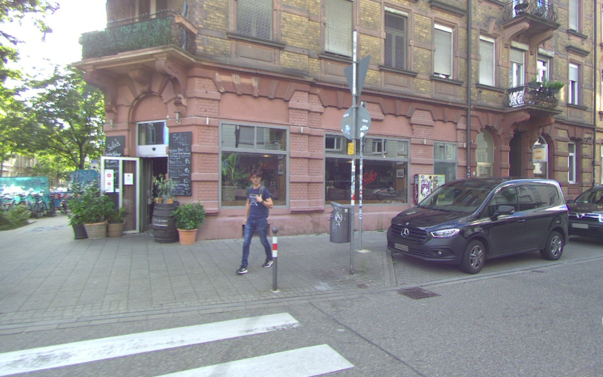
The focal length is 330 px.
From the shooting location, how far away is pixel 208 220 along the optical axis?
8689 mm

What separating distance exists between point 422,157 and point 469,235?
6257mm

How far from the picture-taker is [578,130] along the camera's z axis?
1704cm

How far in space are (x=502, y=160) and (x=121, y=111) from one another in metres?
14.4

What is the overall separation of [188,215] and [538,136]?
16.5 m

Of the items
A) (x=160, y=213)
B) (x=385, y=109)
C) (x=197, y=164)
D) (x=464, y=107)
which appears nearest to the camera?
(x=160, y=213)

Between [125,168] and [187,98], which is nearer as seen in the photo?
[187,98]

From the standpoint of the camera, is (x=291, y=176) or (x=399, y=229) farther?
(x=291, y=176)

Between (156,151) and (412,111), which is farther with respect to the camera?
(412,111)

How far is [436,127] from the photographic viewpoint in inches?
503

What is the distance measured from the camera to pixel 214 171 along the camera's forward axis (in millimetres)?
8788

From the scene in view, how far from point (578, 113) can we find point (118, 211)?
2102 centimetres

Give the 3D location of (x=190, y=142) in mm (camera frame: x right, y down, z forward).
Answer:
(-2874, -1139, 8566)

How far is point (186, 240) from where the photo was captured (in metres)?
8.11

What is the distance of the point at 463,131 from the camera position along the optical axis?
526 inches

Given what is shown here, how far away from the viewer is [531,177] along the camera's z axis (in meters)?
15.1

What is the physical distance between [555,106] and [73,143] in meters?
41.4

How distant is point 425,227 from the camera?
20.8 ft

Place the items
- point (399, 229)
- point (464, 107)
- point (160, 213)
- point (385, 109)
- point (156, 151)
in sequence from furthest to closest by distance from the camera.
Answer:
point (464, 107) → point (385, 109) → point (156, 151) → point (160, 213) → point (399, 229)

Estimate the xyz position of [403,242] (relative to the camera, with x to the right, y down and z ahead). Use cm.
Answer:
(205, 104, 678)

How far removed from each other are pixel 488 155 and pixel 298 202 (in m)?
9.61

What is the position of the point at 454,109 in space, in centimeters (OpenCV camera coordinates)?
(595, -296, 1306)

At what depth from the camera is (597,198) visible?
36.4 ft
